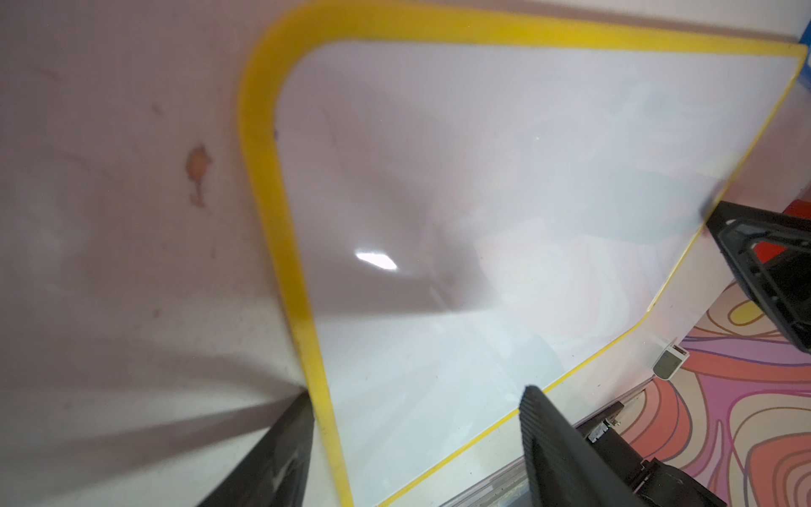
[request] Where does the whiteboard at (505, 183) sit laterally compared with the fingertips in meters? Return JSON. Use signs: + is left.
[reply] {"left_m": -0.028}
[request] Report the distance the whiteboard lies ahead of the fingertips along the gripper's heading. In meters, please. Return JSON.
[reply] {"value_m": 0.019}
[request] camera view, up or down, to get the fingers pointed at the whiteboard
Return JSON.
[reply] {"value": "up"}
